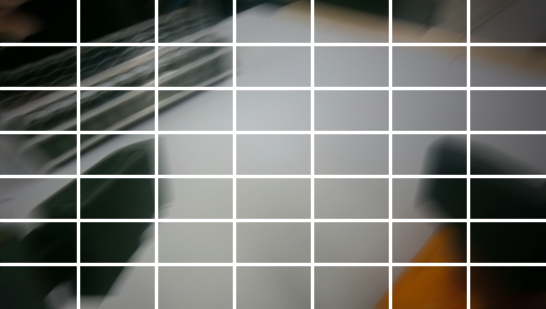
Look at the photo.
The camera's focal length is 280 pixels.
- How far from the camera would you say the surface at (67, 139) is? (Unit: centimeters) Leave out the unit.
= 29.3
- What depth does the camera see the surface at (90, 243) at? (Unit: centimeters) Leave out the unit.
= 6.0
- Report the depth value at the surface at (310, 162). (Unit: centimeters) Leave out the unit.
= 25.6
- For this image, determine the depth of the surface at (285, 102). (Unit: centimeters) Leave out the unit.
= 32.7
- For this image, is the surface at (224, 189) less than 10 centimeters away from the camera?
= Nope.
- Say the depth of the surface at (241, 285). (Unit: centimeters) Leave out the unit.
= 18.5
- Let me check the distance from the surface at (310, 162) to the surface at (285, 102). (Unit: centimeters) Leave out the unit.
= 10.1
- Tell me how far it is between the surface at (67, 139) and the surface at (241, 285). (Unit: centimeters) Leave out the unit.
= 24.6
